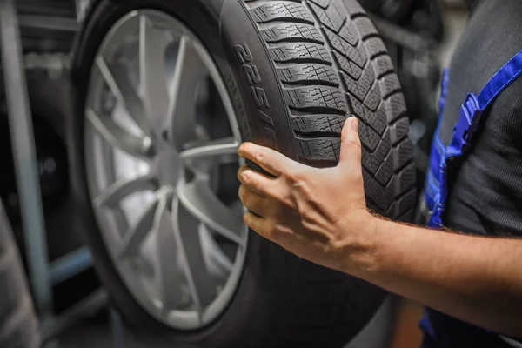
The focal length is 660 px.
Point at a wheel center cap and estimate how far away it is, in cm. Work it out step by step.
Position in the image: (169, 167)
Opposite edges: (168, 149), (169, 185)
Apparent size = sqrt((169 - 168)^2 + (185 - 149)^2) = 36 px
True size ≈ 5.2 cm
Depth = focal length * true size / apparent size = 660 * 5.2 / 36 = 95.3 cm
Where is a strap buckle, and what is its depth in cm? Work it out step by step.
Position in the image: (468, 119)
Opposite edges: (461, 147), (474, 95)
Apparent size = sqrt((474 - 461)^2 + (147 - 95)^2) = 54 px
True size ≈ 6.1 cm
Depth = focal length * true size / apparent size = 660 * 6.1 / 54 = 74.6 cm
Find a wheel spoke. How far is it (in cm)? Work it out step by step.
Position in the image: (153, 72)
Opposite edges: (145, 16), (159, 134)
Apparent size = sqrt((159 - 145)^2 + (134 - 16)^2) = 119 px
True size ≈ 16.9 cm
Depth = focal length * true size / apparent size = 660 * 16.9 / 119 = 93.7 cm
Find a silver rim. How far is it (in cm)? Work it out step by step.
Position in the image: (165, 169)
Opposite edges: (139, 12), (191, 328)
Apparent size = sqrt((191 - 139)^2 + (328 - 12)^2) = 320 px
True size ≈ 47.4 cm
Depth = focal length * true size / apparent size = 660 * 47.4 / 320 = 97.8 cm
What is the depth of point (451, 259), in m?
0.642
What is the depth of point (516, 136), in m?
0.706
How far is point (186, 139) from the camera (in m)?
0.936
